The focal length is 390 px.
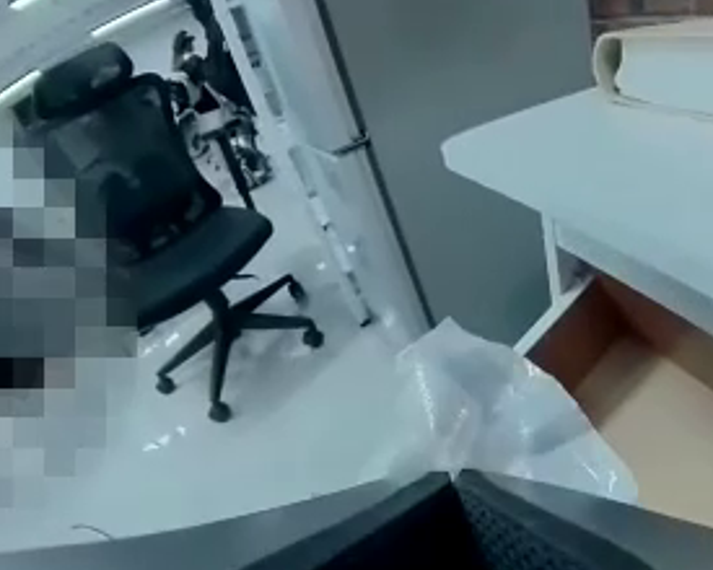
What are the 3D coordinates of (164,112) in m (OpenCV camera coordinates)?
(-0.706, -0.598, 1.345)

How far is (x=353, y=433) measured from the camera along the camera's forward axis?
1010 millimetres

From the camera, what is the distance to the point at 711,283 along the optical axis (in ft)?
0.264

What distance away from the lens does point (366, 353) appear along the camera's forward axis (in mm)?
1219

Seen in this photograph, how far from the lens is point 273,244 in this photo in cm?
214.9

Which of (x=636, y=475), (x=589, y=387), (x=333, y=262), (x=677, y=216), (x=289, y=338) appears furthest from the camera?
(x=289, y=338)

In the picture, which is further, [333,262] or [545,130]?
[333,262]

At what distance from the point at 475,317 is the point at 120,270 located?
1.211m

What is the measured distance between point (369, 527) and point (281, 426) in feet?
3.732

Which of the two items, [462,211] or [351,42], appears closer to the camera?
[351,42]

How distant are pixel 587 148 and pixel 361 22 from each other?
1.486ft

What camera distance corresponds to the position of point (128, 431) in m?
1.408

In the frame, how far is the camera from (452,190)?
0.648 metres

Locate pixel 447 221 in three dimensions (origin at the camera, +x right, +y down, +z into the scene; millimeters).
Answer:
(157, -113, 673)

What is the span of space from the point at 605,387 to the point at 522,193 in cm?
24.4

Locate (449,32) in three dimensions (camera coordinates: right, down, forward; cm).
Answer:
(12.4, -38.7, 52.4)

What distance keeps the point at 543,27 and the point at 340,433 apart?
3.394ft

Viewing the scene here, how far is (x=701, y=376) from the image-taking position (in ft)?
0.764

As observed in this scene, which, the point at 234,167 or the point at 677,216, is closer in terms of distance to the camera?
the point at 677,216

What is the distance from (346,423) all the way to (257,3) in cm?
96.6

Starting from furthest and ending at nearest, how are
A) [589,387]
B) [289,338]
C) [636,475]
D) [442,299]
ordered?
[289,338] → [442,299] → [589,387] → [636,475]

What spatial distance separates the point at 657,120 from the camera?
0.529 feet

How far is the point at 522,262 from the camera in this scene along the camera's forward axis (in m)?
0.774
